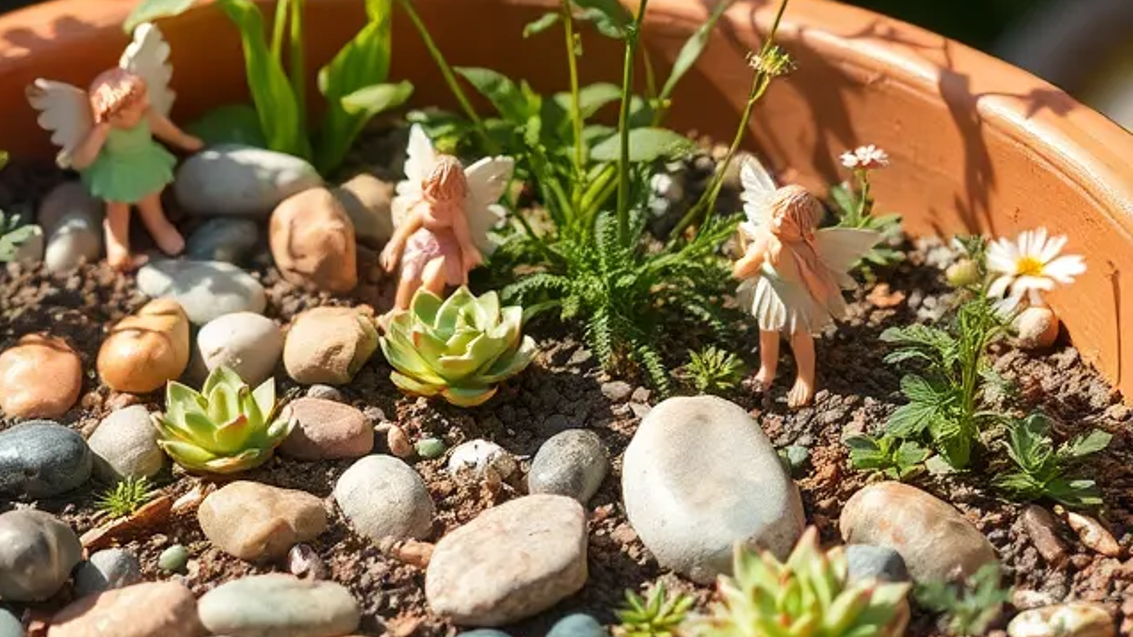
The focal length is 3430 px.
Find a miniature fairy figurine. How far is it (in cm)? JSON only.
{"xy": [794, 274], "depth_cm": 82.8}
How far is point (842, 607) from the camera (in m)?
0.738
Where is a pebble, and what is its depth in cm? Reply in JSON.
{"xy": [707, 486], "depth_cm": 80.5}
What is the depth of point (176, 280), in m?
0.896
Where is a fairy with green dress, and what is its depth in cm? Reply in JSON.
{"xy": [120, 141], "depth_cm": 89.9}
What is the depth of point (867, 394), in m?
0.857
